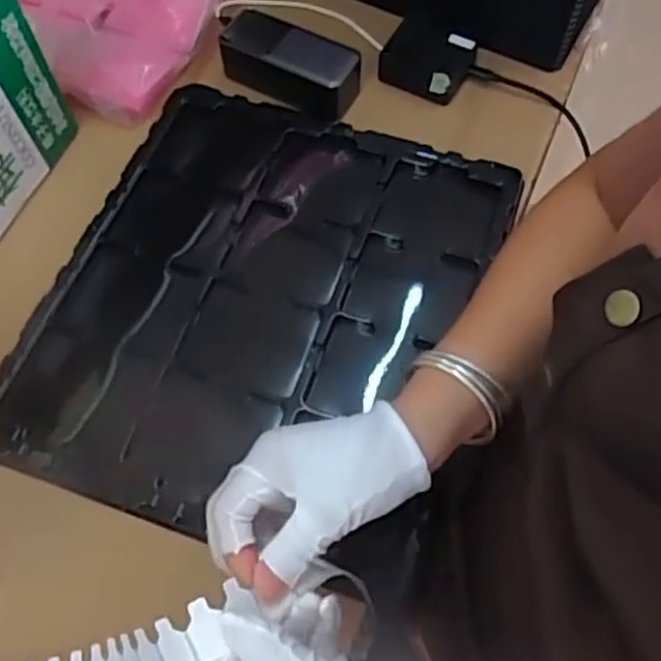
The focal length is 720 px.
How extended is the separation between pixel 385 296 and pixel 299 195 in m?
0.126

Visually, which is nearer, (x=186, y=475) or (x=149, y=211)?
(x=186, y=475)

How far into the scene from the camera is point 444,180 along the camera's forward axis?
2.049ft

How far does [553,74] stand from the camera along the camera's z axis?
691 millimetres

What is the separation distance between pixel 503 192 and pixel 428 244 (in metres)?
0.085

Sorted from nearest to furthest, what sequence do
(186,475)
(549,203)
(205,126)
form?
(549,203) → (186,475) → (205,126)

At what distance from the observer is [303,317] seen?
57.7cm

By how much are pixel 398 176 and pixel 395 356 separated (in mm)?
173

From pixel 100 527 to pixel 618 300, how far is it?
0.374 meters

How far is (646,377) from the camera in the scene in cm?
30.9

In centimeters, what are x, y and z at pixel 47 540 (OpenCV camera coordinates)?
(-19.0, 13.8, 50.4)

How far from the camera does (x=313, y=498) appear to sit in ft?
1.255

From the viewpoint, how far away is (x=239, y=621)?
1.179 ft

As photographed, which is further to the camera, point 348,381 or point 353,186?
point 353,186

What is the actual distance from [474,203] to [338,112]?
0.153 m

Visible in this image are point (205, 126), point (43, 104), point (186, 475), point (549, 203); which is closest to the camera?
point (549, 203)

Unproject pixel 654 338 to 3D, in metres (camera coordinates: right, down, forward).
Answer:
(0.138, 0.002, 0.306)

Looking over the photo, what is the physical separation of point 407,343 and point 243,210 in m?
0.187

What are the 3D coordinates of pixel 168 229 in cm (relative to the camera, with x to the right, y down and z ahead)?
(-14.1, -9.0, 62.3)

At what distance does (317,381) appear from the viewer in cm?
55.3

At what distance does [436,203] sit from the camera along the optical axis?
2.022 ft

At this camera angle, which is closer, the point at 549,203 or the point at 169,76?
the point at 549,203

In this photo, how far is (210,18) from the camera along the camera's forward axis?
0.717 m
